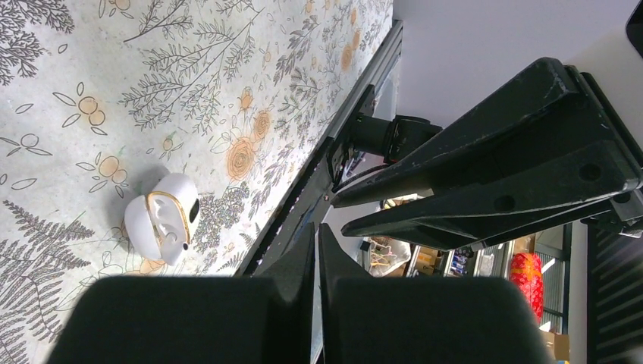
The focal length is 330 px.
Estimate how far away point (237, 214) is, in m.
0.328
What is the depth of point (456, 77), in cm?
76.4
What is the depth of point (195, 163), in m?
0.255
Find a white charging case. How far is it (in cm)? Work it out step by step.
Position in the image: (161, 212)
Edge pixels: (148, 194), (187, 248)
Span in pixels = sqrt((187 - 148)^2 + (248 - 194)^2) = 67 px
True span ≈ 4.5 cm
Distance = focal length * true span / span in pixels = 330 * 4.5 / 67 = 22.2 cm
